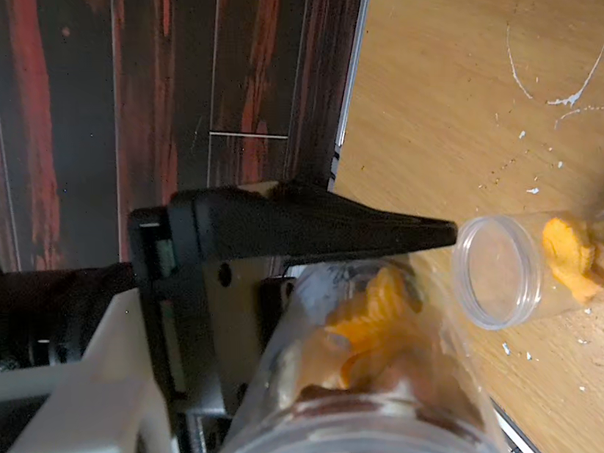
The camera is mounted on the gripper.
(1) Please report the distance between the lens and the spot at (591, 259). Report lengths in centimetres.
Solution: About 30 centimetres from the camera.
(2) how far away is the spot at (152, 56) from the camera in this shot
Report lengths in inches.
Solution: 24 inches.
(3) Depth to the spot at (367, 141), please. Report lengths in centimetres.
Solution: I'd say 61 centimetres.
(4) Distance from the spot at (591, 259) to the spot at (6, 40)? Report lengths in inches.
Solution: Estimated: 23 inches.
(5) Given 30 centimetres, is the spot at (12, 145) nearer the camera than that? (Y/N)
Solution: N
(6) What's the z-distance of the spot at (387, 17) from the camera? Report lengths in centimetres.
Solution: Estimated at 57 centimetres.
